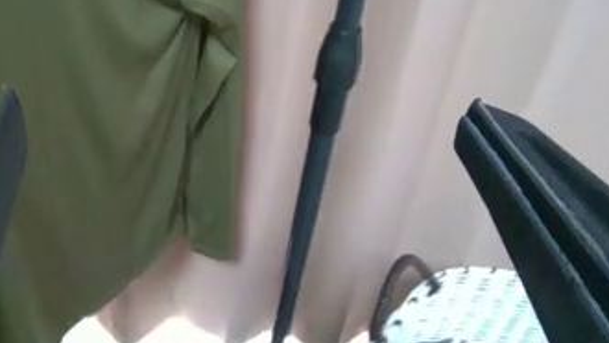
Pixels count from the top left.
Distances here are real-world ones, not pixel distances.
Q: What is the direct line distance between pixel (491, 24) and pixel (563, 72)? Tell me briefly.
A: Straight line: 13.5cm.
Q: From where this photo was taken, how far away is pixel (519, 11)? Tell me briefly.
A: 80.1cm.
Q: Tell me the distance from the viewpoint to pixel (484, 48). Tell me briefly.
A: It's roughly 82.3cm from the lens.
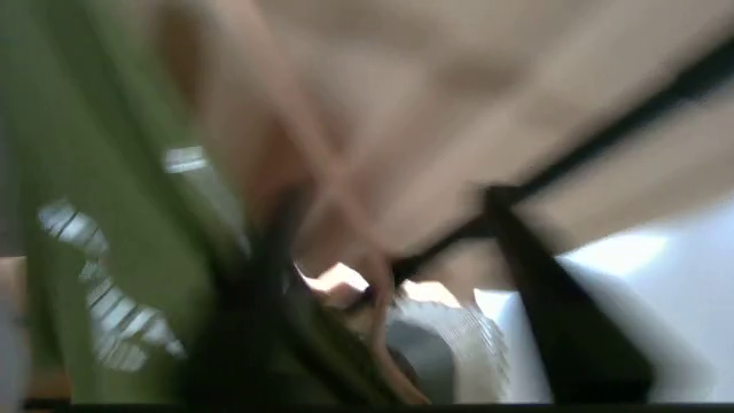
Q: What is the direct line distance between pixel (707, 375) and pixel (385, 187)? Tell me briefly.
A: Straight line: 70.1cm.
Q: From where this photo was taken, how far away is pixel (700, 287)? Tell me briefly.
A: 72.5cm.
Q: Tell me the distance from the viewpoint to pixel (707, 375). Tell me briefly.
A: It's roughly 69.3cm from the lens.
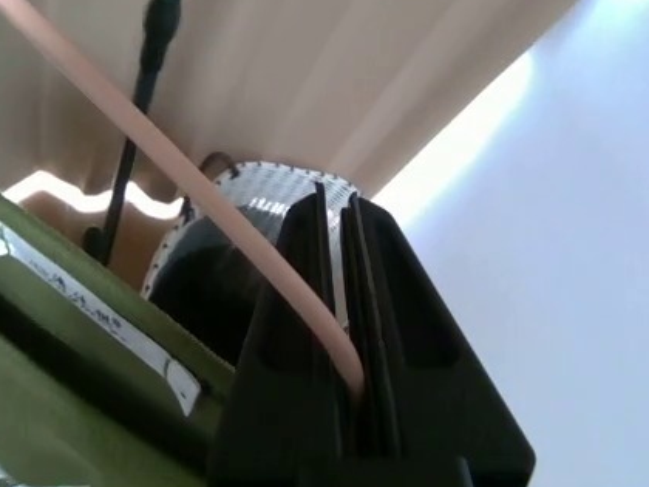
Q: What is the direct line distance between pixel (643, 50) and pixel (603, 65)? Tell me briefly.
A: Straight line: 6.0cm.
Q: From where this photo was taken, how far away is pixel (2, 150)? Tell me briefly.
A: 93.1cm.
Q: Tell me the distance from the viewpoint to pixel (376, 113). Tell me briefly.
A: It's roughly 108.4cm from the lens.
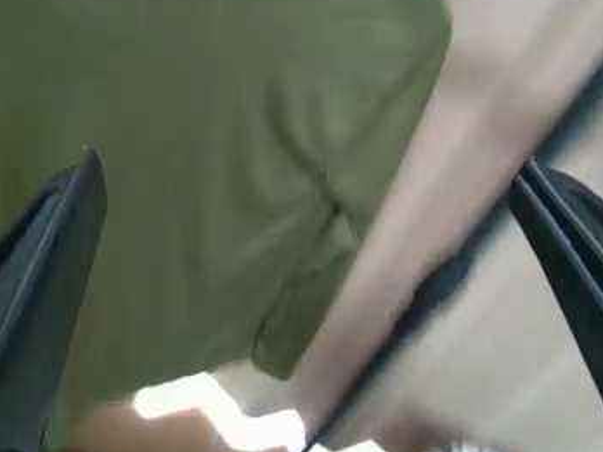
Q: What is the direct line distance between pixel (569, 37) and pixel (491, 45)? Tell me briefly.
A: Straight line: 7.5cm.
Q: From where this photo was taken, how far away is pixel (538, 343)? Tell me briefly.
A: 90.1cm.
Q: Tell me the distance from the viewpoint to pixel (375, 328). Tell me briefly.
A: It's roughly 94.0cm from the lens.
